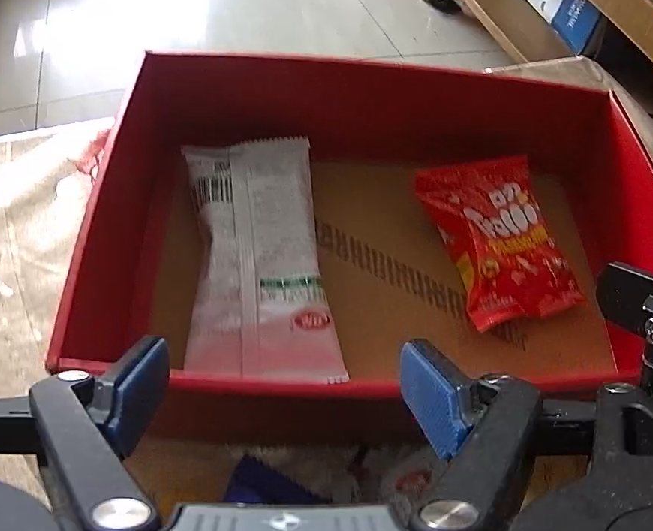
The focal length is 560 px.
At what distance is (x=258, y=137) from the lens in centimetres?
30.5

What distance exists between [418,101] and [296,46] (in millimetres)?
613

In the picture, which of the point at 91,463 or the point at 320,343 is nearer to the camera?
the point at 91,463

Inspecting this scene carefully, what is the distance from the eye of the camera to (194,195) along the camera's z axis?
27.7 centimetres

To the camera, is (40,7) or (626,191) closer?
(626,191)

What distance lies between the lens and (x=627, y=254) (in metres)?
0.277

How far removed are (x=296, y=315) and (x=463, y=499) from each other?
182 mm

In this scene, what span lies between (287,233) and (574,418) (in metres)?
0.187

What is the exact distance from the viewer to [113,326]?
0.744 ft

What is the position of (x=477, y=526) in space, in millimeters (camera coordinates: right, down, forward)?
(19, 32, 62)

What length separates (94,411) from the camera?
0.097 meters

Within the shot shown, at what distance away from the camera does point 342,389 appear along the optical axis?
17.8 centimetres

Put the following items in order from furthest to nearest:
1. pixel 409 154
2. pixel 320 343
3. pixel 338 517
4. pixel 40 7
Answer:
pixel 40 7, pixel 409 154, pixel 320 343, pixel 338 517

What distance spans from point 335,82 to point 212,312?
13.7 cm

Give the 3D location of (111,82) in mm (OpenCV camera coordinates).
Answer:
(-314, -266, 743)

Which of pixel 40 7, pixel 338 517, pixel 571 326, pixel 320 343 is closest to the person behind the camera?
pixel 338 517

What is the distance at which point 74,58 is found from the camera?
76.4 centimetres

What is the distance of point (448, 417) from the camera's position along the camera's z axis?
10.8cm

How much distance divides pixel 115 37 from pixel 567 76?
0.709 metres

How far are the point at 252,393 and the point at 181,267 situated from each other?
11.4 centimetres

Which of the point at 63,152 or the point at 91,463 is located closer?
the point at 91,463

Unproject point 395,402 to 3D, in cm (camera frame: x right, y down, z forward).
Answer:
(2.4, 4.7, 18.5)

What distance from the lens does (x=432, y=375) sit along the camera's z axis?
4.74 inches
